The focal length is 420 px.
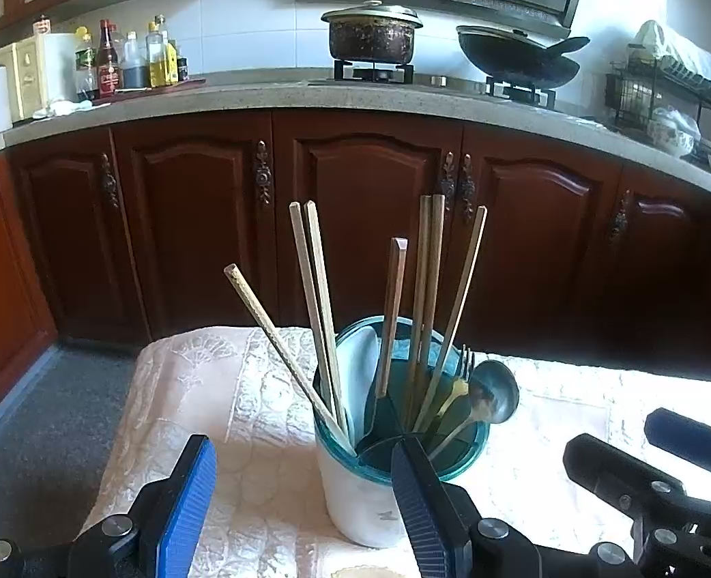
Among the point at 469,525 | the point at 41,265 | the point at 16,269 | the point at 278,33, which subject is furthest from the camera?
the point at 278,33

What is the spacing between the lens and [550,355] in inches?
42.19

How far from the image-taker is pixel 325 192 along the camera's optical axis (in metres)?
0.911

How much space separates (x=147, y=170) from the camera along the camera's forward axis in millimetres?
891

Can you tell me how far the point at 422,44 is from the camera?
3.931 ft

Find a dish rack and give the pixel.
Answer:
[670,93]

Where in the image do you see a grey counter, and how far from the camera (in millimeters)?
(240, 97), 795 millimeters

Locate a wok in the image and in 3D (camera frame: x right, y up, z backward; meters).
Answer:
[516,59], at (0.409, 0.574, -0.876)

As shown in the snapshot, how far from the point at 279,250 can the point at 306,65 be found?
0.713 meters

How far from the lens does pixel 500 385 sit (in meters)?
0.246

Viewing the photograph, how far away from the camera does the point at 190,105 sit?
0.803 metres

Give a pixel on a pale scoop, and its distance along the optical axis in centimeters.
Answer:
(361,366), 29.3 centimeters

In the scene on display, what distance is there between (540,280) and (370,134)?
0.525 metres

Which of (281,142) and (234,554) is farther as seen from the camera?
(281,142)

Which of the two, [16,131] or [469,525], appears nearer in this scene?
[469,525]

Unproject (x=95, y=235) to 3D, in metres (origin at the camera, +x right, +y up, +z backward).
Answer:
(-0.690, 0.166, -0.974)

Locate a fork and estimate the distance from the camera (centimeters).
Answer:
(463, 363), 28.9 centimeters

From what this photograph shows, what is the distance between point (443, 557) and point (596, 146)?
3.164 feet

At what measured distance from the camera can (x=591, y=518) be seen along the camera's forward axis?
0.304 meters

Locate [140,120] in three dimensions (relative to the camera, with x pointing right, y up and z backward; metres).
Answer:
(-0.476, 0.408, -0.826)

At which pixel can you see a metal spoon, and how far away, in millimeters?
(497, 390), 246 millimeters

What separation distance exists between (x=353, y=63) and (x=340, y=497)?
1.075m

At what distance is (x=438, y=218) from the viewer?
285mm
